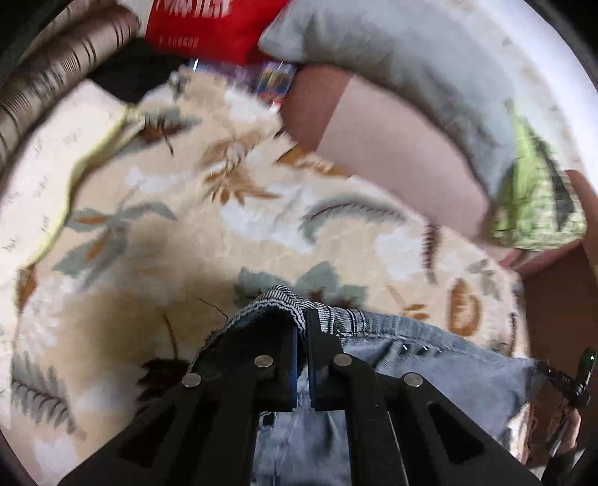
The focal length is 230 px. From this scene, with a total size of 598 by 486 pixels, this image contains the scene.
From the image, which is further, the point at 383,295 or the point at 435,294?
the point at 435,294

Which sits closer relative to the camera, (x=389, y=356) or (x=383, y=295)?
(x=389, y=356)

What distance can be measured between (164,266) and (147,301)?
0.112 ft

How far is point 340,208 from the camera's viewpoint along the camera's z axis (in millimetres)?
321

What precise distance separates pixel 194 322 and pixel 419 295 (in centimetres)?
29.2

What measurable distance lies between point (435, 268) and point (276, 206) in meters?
0.283

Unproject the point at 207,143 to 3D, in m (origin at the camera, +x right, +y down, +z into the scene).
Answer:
(-0.126, -0.158, 0.276)

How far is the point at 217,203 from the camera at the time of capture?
0.248 m

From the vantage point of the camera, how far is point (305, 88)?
13.04 inches

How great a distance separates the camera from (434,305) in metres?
0.301

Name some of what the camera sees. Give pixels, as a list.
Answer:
- jeans (430, 359)

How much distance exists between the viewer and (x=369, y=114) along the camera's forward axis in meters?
0.336

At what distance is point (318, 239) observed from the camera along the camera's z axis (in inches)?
10.89

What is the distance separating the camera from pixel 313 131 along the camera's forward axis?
1.220ft

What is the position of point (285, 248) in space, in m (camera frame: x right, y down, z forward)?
(-0.014, -0.009, 0.253)

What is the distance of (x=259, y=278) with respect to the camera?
225mm

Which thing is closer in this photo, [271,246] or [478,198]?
[271,246]

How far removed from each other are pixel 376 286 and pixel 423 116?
1.097 ft
